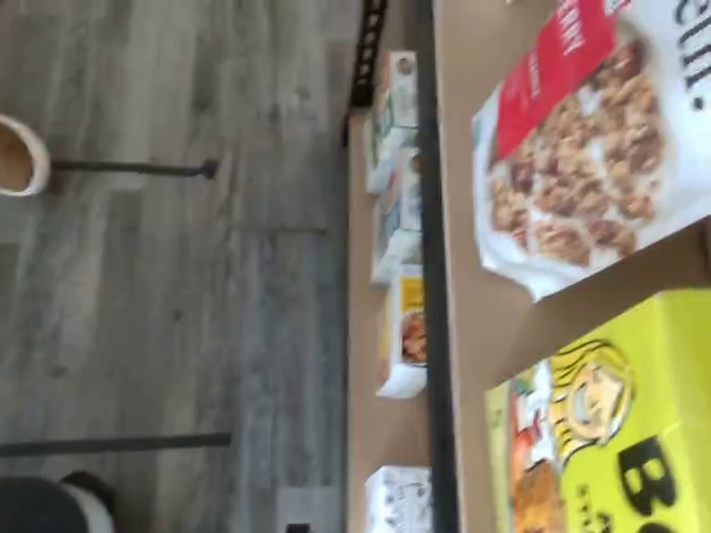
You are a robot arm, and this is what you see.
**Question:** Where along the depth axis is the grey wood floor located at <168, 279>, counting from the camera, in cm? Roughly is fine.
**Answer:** 110cm

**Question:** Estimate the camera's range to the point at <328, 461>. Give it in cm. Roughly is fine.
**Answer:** 101cm

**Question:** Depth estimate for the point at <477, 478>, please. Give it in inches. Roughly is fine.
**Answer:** 12in

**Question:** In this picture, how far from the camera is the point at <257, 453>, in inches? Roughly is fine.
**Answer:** 40in

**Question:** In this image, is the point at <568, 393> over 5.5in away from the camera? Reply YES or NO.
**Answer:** YES

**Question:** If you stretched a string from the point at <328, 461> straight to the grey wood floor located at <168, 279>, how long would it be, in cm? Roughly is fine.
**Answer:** 39cm

